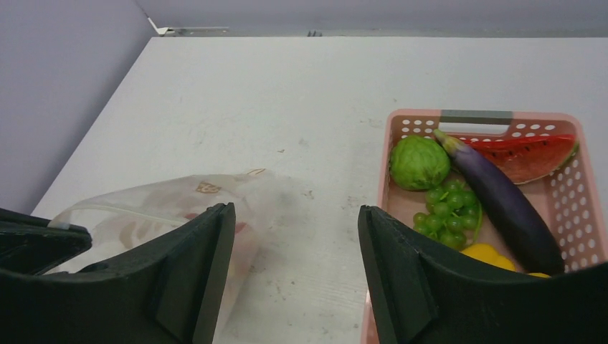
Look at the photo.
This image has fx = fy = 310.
<question>Position of the eggplant w.r.t. the fingertips, camera axes x right, y down, z forward, in inches.</question>
<answer>(9.2, 1.2, 7.3)</answer>
